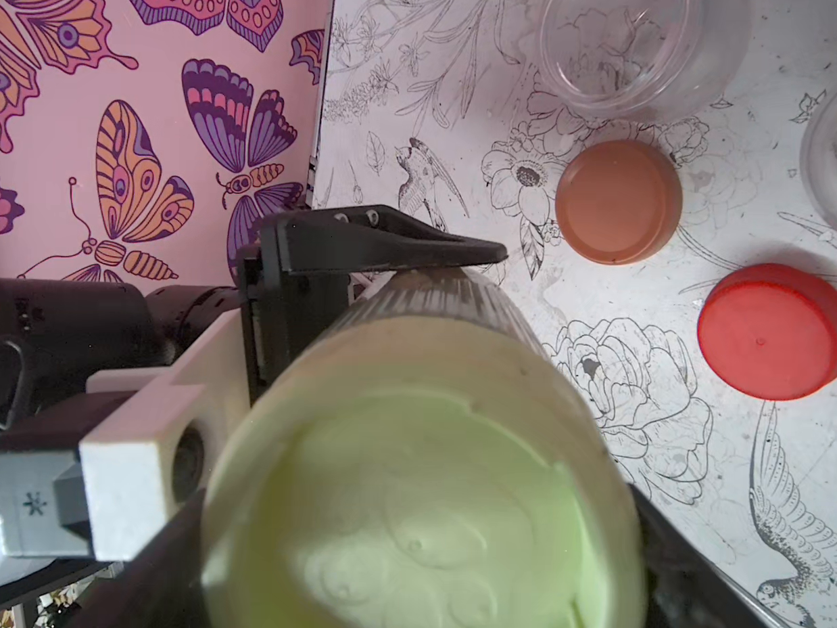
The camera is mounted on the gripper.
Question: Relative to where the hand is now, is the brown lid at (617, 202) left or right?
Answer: Right.

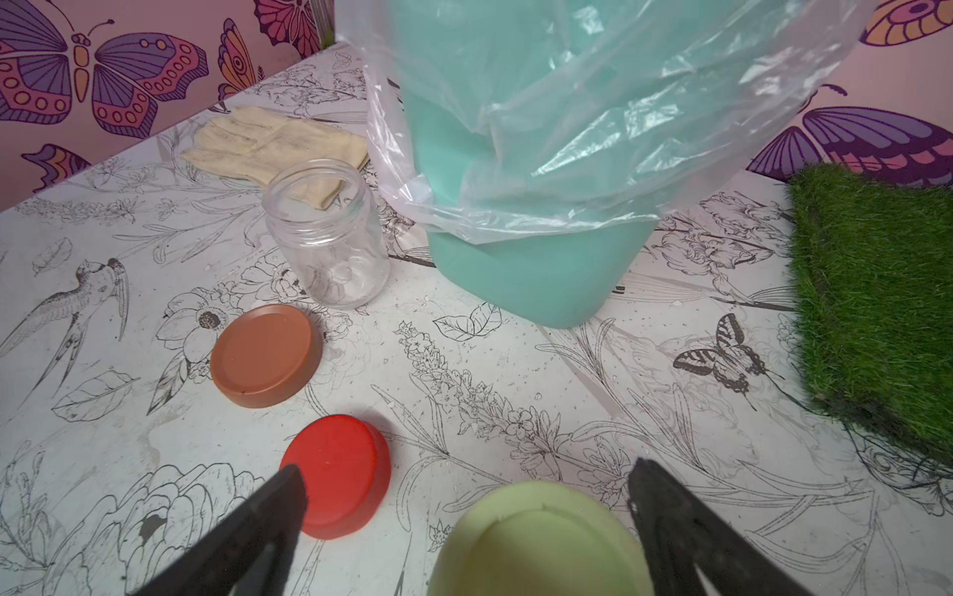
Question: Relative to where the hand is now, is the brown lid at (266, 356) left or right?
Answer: Left.

